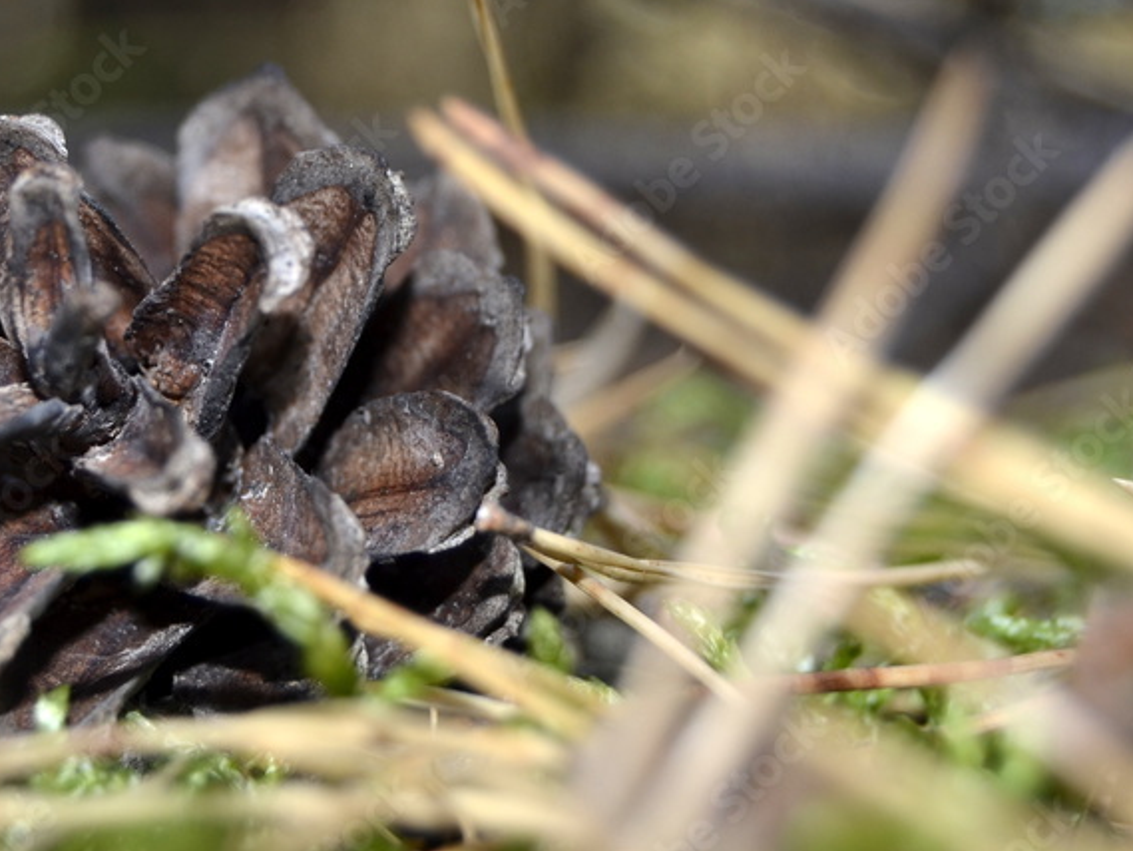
(1) How much further away from here is pixel (x=170, y=194) than pixel (x=652, y=736) in cm? Format: JSON
Solution: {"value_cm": 3.3}
(2) How far from pixel (x=652, y=736) is the brown pine cone at (x=168, y=405) in cm? Format: JSON
Solution: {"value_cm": 2.8}
(3) Which one's further back, pixel (x=279, y=826) or the dry stick at (x=901, y=481)? Format: JSON
Solution: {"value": "dry stick at (x=901, y=481)"}
(4) distance from camera to the brown pine cone at (x=168, y=405) in cm? Format: JSON
Solution: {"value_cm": 8.0}
(5) How far does the camera sit from the thin twig at (x=924, y=674) in cm? Format: JSON
Solution: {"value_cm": 8.4}
